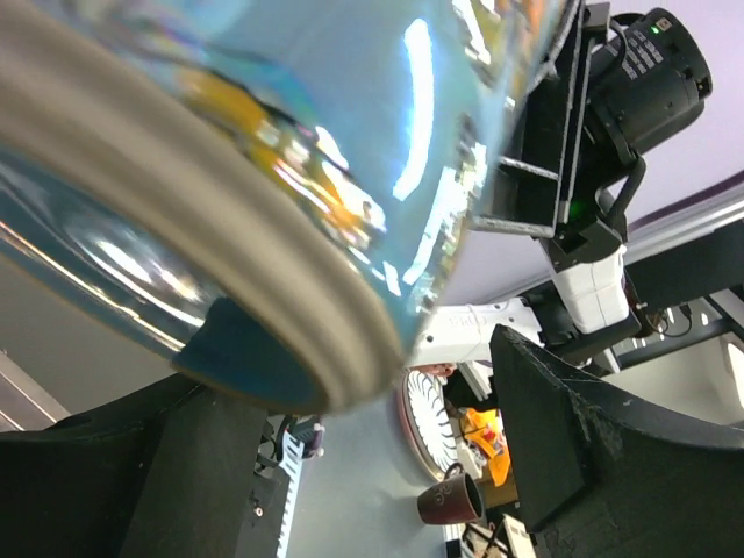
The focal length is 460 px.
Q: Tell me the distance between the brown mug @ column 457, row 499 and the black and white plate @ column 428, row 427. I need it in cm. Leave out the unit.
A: 17.6
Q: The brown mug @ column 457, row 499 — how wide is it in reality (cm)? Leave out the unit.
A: 6.5
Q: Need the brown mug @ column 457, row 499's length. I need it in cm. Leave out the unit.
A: 9.5
